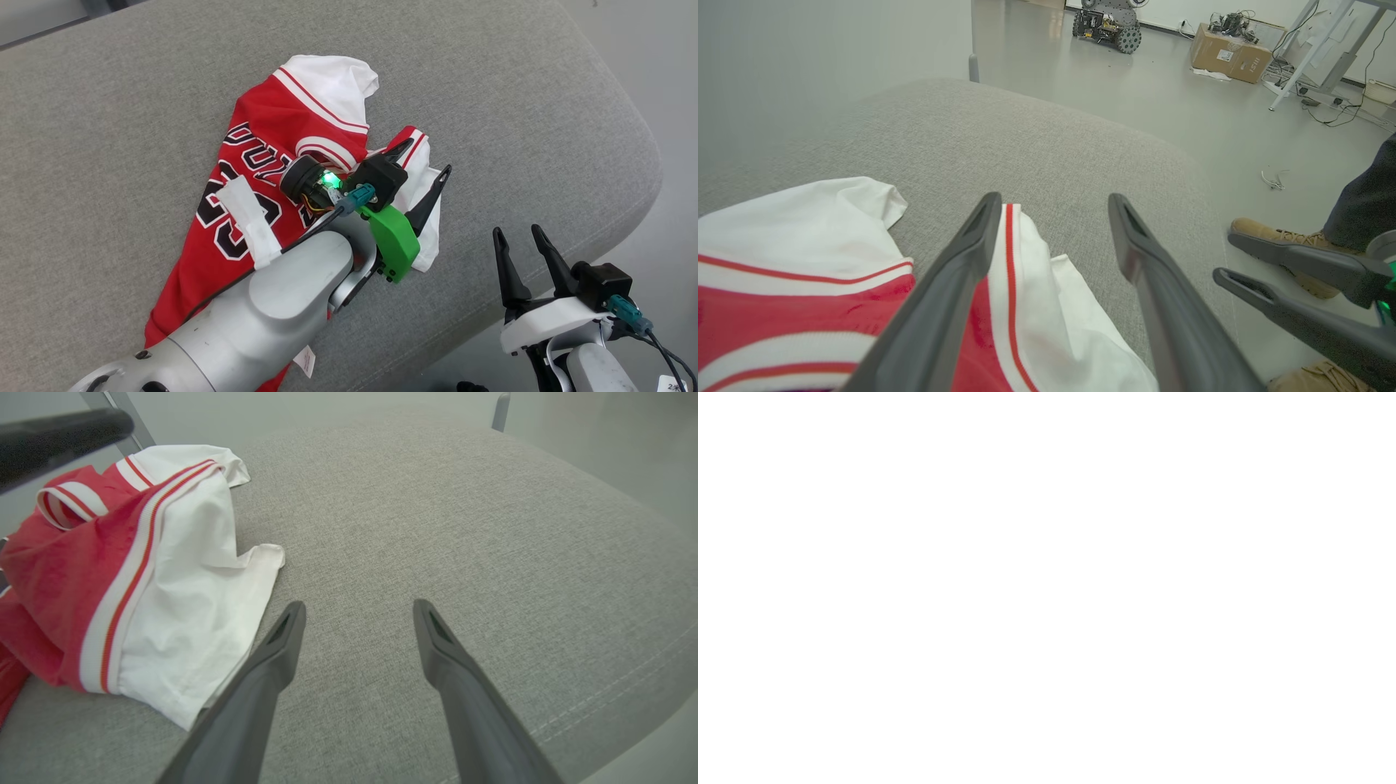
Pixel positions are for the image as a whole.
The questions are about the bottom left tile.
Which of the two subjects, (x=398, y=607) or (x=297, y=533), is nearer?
(x=398, y=607)

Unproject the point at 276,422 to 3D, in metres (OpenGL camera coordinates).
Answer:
(-0.176, 0.406, -0.649)

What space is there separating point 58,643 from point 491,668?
230 mm

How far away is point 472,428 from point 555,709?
12.75 inches

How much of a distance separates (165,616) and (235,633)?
3.8 centimetres

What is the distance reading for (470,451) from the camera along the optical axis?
0.907 feet

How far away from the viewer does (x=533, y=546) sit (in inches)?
7.30

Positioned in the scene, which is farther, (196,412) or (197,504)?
(196,412)

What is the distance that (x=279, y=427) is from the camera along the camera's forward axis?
2.157ft

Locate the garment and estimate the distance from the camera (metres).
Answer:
(136, 583), 0.144 metres

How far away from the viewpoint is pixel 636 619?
0.502ft

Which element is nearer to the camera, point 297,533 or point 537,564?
point 537,564

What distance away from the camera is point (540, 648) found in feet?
0.482

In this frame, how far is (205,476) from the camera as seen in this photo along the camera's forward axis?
6.30 inches

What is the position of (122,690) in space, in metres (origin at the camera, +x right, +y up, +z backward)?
(-0.119, -0.054, -0.138)

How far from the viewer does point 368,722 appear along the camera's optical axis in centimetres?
13.3

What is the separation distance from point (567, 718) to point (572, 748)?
0.047 ft

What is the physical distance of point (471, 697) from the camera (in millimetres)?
65
